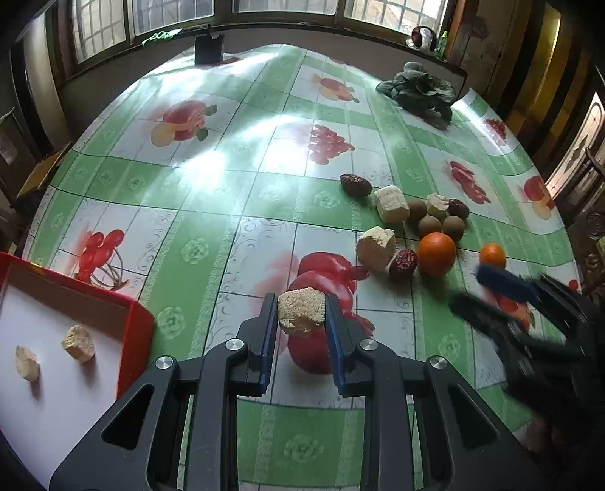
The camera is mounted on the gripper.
Out of the spot at pixel (x=401, y=252) and the spot at pixel (x=404, y=172), the one further from the camera is the spot at pixel (x=404, y=172).
distance from the spot at pixel (x=378, y=99) to the spot at pixel (x=373, y=261) is roughly 0.396 metres
The spot at pixel (x=326, y=201) sits 0.206 metres from the camera.
The z-distance from the camera to the spot at pixel (x=373, y=261) is 0.164 metres.
The spot at pixel (x=316, y=310) and the spot at pixel (x=404, y=172) are 0.214 metres apart.
The 3D distance between the spot at pixel (x=401, y=252) and the spot at pixel (x=351, y=242) comes to 0.041 metres.
How much farther the spot at pixel (x=378, y=99) is than the spot at pixel (x=351, y=242) from the camera: 0.201 metres.
